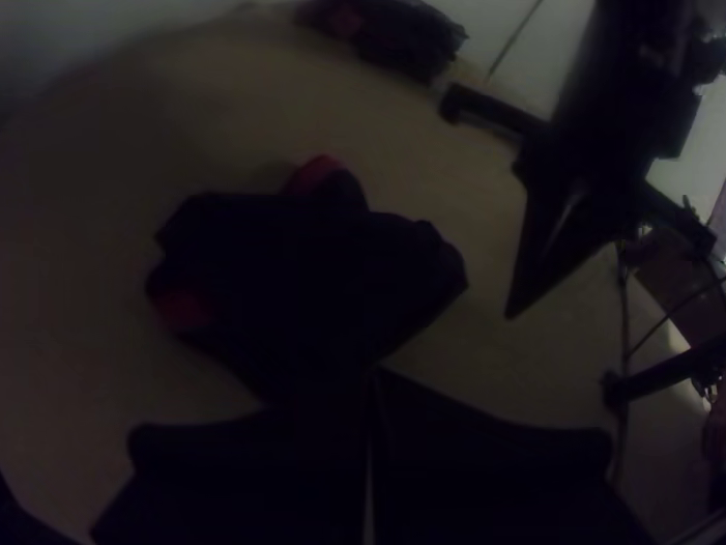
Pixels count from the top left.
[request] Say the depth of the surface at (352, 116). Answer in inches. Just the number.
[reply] 15.4
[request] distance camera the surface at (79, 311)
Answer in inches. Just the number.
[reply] 7.3
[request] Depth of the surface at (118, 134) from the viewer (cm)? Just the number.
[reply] 26.8
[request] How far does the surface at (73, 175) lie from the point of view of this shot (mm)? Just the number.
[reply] 229
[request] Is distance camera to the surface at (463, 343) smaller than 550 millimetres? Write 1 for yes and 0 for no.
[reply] 1
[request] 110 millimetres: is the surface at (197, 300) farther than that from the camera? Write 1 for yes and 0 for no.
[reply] 1
